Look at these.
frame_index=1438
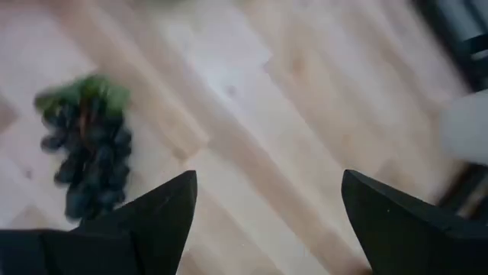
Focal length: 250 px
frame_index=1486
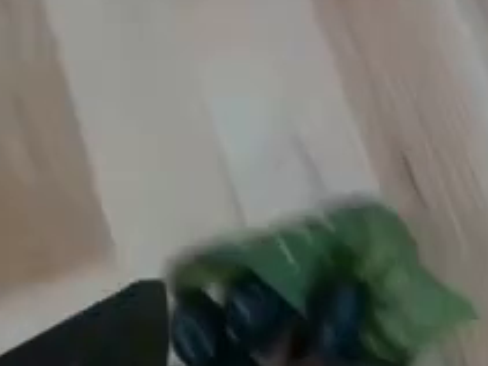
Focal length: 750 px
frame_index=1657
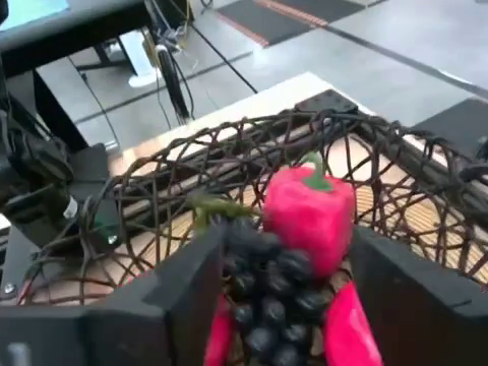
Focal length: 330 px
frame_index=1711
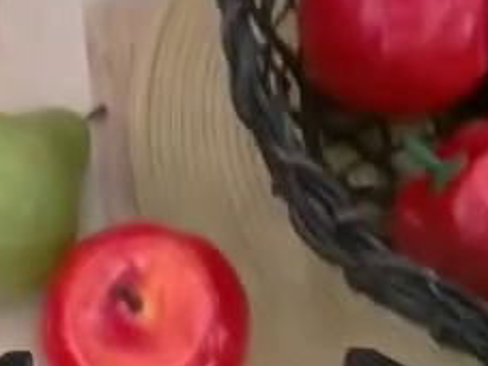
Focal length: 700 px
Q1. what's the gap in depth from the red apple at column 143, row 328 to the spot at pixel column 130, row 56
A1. 11.7 centimeters

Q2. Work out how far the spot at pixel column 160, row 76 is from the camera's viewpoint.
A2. 34.2 centimeters

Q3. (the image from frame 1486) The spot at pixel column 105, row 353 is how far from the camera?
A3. 8.4 centimeters

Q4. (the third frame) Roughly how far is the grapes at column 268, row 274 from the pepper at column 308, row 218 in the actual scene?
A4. 5.0 centimeters

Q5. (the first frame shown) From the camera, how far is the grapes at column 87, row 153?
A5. 24.1 centimeters

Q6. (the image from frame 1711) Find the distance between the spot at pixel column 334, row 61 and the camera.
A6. 29.4 centimeters

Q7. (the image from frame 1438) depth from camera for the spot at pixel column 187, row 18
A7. 29.9 centimeters

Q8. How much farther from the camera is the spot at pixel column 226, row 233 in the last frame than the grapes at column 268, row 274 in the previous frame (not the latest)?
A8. 8.3 centimeters

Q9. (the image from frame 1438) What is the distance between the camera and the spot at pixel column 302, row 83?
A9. 32.7 centimeters

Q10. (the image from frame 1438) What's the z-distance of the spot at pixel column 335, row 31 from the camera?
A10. 34.1 centimeters

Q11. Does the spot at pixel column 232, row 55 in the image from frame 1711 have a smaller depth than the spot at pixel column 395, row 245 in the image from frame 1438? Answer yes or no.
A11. No

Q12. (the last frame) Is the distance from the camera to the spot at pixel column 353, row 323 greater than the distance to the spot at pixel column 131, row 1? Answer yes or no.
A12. No

